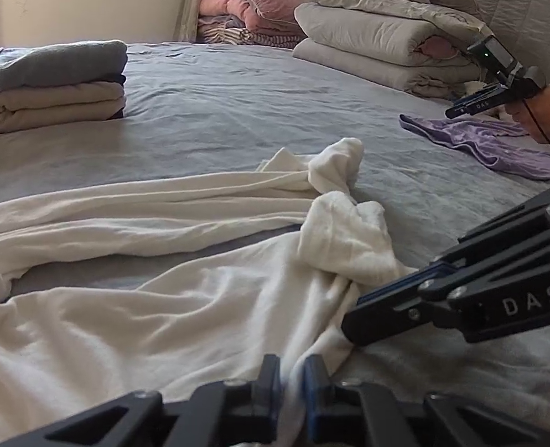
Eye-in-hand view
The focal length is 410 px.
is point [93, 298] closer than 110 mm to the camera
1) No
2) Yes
1

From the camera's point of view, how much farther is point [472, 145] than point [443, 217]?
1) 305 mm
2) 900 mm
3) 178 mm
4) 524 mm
1

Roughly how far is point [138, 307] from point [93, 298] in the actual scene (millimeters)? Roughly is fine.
22 mm.

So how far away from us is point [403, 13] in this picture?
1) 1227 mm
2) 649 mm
1

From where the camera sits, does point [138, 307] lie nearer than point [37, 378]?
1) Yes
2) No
2

